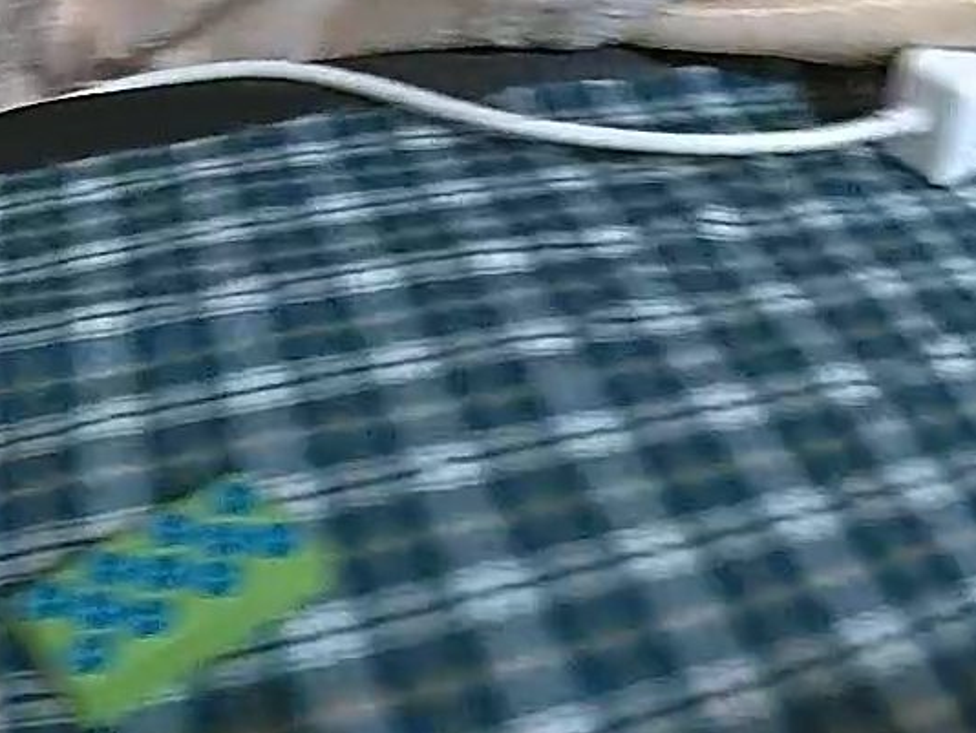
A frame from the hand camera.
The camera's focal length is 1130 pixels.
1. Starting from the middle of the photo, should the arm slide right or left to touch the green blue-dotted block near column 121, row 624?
left
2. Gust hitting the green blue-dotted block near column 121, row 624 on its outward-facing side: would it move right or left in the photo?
right
